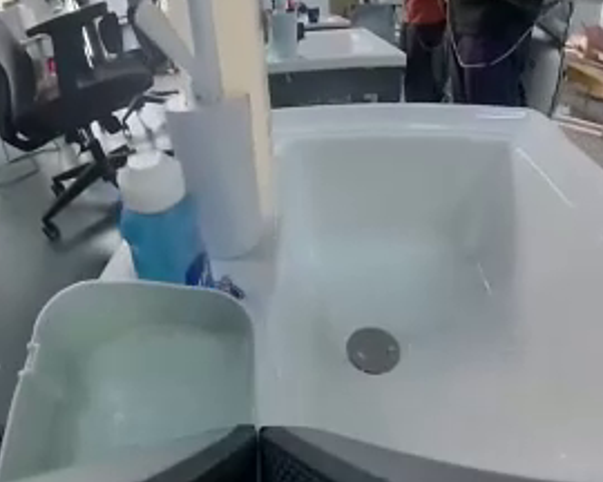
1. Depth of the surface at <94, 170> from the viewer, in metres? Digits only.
1.185
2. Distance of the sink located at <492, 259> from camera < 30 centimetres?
no
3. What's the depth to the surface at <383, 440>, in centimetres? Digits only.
28.0
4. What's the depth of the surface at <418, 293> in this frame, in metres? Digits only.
0.403
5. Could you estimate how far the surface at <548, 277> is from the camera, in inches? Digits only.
12.3
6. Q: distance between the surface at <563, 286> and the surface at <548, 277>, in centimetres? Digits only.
2.3
